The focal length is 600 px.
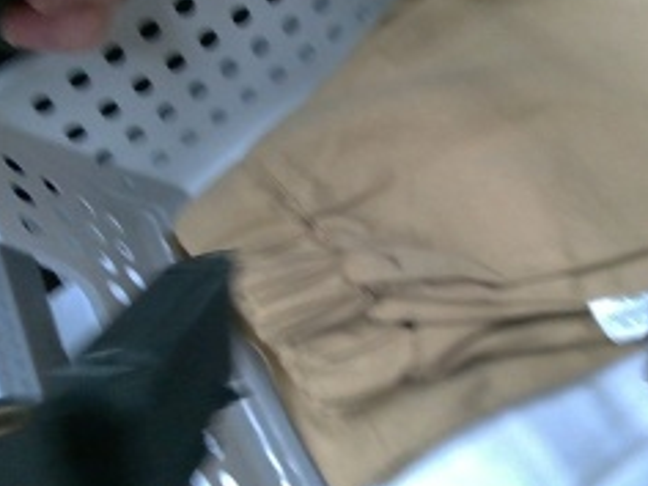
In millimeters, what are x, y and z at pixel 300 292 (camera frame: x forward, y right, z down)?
(192, -7, 16)

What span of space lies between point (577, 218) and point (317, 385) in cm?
9.6

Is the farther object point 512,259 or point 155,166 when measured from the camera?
point 155,166

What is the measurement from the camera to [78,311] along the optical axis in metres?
0.256

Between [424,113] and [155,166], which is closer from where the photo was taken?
[424,113]

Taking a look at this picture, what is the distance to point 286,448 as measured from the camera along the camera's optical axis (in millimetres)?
200

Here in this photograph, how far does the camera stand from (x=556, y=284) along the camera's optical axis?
17.1cm

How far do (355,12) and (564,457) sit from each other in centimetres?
18.6

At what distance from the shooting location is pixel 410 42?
0.230 metres

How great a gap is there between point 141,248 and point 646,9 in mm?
214

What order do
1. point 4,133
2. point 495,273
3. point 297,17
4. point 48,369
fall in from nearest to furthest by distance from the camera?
1. point 48,369
2. point 495,273
3. point 4,133
4. point 297,17

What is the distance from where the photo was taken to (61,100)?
0.217 m

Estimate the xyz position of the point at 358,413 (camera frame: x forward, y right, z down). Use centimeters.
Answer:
(18.5, 1.1, 5.3)

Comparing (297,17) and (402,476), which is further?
(297,17)

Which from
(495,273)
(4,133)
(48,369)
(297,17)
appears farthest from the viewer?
(297,17)

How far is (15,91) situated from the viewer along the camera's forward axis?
8.20 inches

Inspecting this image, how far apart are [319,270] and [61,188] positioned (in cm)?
10.0

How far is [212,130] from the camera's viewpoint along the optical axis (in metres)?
0.252

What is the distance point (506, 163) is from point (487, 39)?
2.24 inches

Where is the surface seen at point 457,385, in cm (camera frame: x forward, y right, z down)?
(17.9, 4.1, 4.4)

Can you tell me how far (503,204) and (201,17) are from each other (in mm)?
126

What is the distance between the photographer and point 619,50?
206mm

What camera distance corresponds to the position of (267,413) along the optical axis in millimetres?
207
